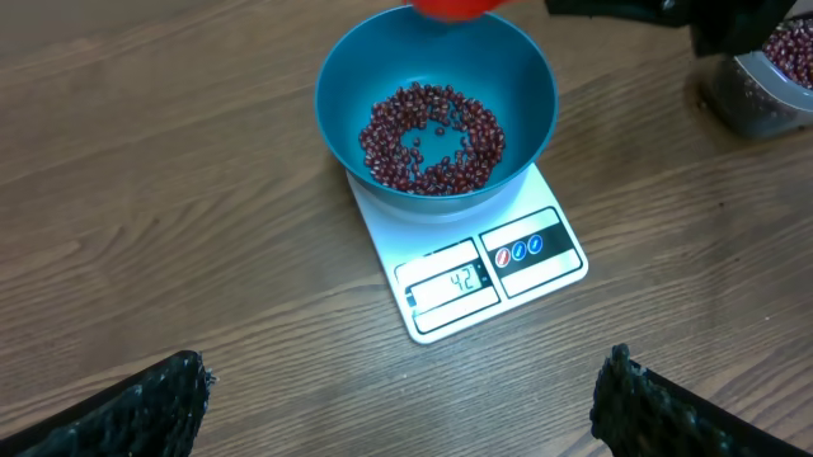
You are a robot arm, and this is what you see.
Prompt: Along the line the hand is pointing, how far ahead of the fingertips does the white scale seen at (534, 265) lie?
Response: The white scale seen at (534, 265): 20.8cm.

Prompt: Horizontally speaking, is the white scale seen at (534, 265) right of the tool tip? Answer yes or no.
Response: yes

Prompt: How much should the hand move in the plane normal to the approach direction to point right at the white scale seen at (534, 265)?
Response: It's 9.9cm to the right and 9.6cm down.

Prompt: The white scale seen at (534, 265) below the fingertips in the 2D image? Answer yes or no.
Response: No.

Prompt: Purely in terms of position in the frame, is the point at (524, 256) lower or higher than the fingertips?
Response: In the frame, the point at (524, 256) appears higher than the fingertips.

